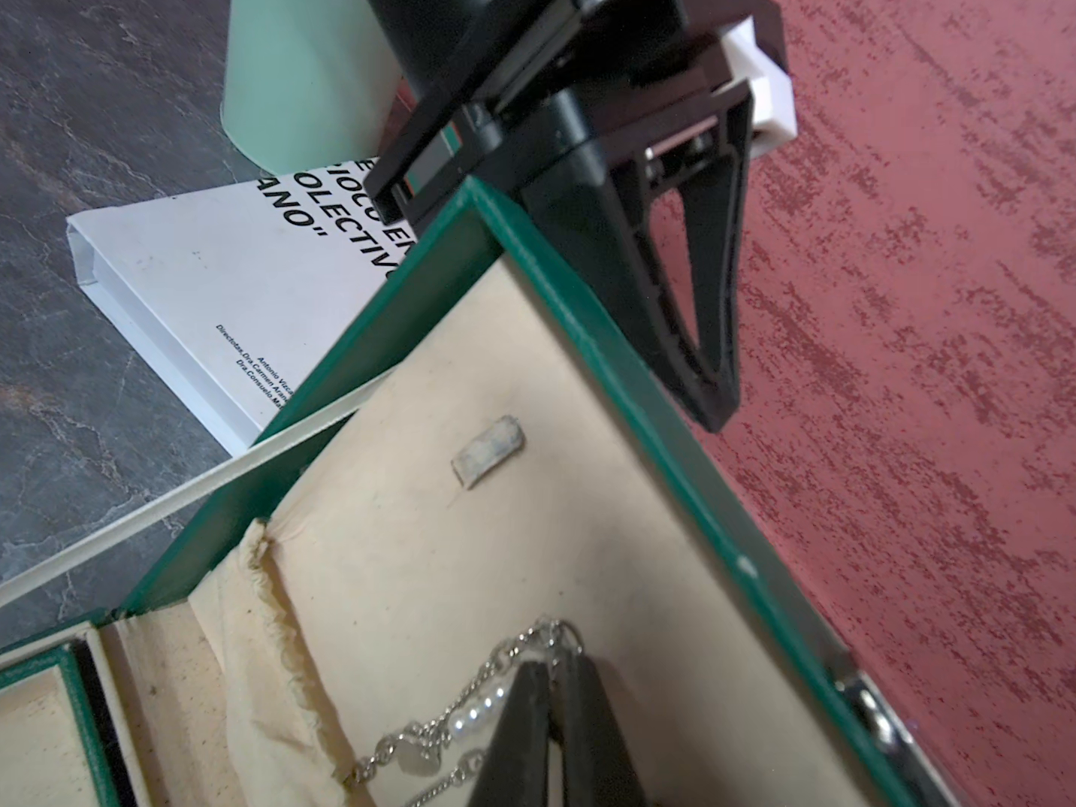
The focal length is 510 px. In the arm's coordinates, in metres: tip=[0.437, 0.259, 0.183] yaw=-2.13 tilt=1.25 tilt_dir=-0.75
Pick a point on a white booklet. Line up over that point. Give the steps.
White booklet: at (228, 286)
Where the gripper would land: (476, 725)
Offset right in the image ≈ -0.114 m
Offset up in the image ≈ 0.171 m
Image right, in the arm's axes = (cos(yaw), sin(yaw)) = (cos(-2.13), sin(-2.13)) = (-0.531, -0.848)
Image up, in the arm's axes = (-sin(yaw), cos(yaw)) = (0.848, -0.531)
Move = offset right × image right + offset up × image up = -0.114 × (-0.531, -0.848) + 0.171 × (0.848, -0.531) = (0.206, 0.006) m
New position = tip + move = (0.437, 0.259) + (0.206, 0.006) = (0.643, 0.265) m
Length of the move = √(0.206² + 0.006²) = 0.206 m
Lined up before moving (within 0.02 m)? 0.206 ≥ 0.02, so no
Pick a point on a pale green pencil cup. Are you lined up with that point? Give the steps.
Pale green pencil cup: at (297, 61)
Where the gripper would land: (476, 725)
Offset right in the image ≈ -0.136 m
Offset up in the image ≈ 0.312 m
Image right, in the arm's axes = (cos(yaw), sin(yaw)) = (cos(-2.13), sin(-2.13)) = (-0.531, -0.848)
Image up, in the arm's axes = (-sin(yaw), cos(yaw)) = (0.848, -0.531)
Move = offset right × image right + offset up × image up = -0.136 × (-0.531, -0.848) + 0.312 × (0.848, -0.531) = (0.337, -0.050) m
New position = tip + move = (0.437, 0.259) + (0.337, -0.050) = (0.774, 0.209) m
Length of the move = √(0.337² + (-0.050)²) = 0.341 m
Lined up (within 0.02 m)? 0.341 ≥ 0.02, so no
